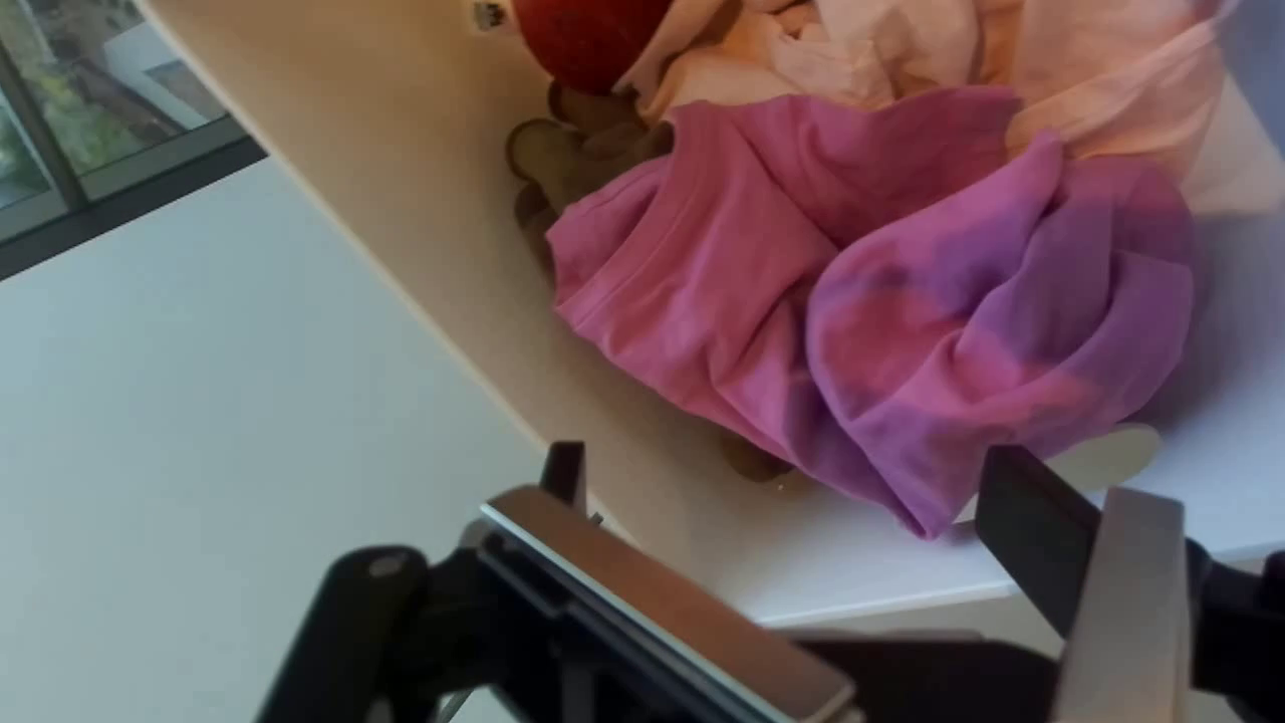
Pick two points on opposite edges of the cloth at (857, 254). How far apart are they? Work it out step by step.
Actual size ≈ 18.1 cm
Edge pixels: (670, 155), (1139, 405)
Size in pixels = √((1139 - 670)² + (405 - 155)²) = 531 px
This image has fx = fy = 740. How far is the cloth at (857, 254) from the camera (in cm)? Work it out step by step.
Distance = focal length × actual size / size in pixels = 740 × 18.1 / 531 = 25.2 cm
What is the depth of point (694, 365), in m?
0.30
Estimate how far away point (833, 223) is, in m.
0.30
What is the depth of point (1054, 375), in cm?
21.8
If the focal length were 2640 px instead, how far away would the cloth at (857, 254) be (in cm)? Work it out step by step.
Distance = focal length × actual size / size in pixels = 2640 × 18.1 / 531 = 90.0 cm
